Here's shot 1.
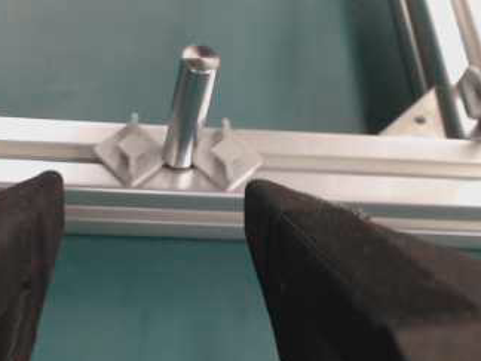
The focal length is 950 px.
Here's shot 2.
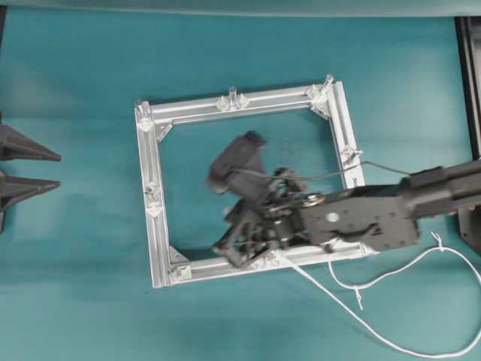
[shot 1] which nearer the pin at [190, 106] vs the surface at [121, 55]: The pin at [190, 106].
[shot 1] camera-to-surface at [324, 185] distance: 35.1cm.
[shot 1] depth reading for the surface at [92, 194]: 32.5cm.
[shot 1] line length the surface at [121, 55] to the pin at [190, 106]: 10.2cm.
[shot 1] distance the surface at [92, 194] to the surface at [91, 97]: 7.0cm.
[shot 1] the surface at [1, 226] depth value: 11.1cm.
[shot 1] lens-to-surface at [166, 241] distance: 35.2cm.
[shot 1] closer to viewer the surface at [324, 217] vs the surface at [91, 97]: The surface at [324, 217].
